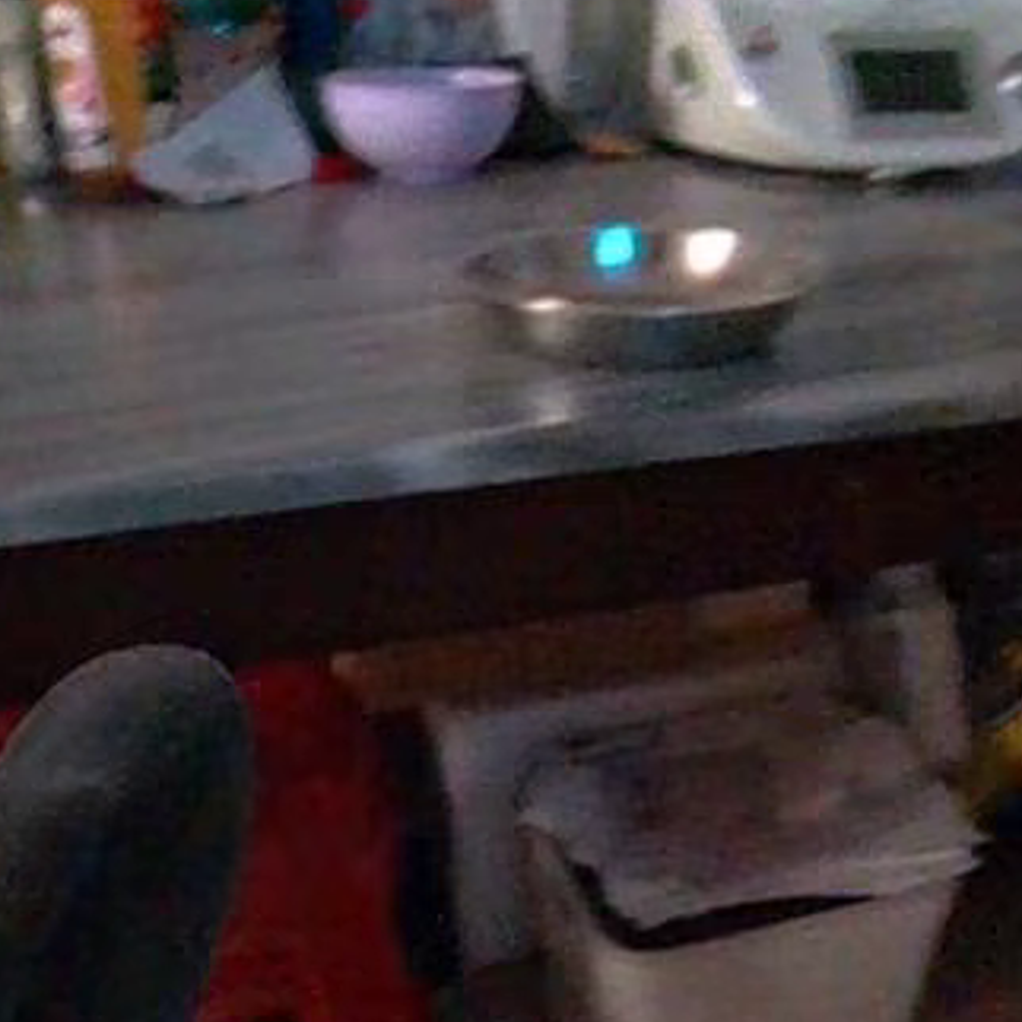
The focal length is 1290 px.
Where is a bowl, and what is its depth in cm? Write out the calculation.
Pixel: (414, 122)
Edges: (328, 125), (509, 125)
Size in the image = 509 − 328 = 181 px
Real size ≈ 12.3 cm
Distance = focal length × real size / size in the image = 1290 × 12.3 / 181 = 87.7 cm
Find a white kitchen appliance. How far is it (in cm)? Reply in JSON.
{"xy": [744, 23], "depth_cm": 85.3}
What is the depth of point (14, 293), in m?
0.631
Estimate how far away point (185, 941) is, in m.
0.088
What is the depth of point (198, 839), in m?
0.089
